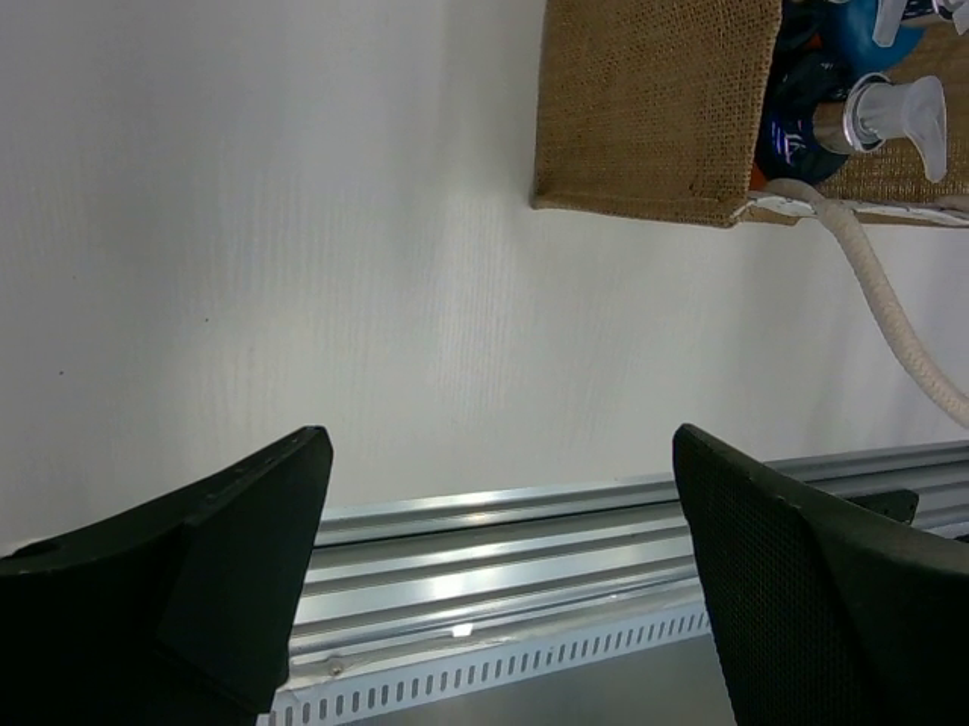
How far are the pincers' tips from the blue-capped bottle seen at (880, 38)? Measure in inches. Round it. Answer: 7
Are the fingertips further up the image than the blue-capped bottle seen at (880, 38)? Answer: no
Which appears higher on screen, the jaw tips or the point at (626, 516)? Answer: the jaw tips
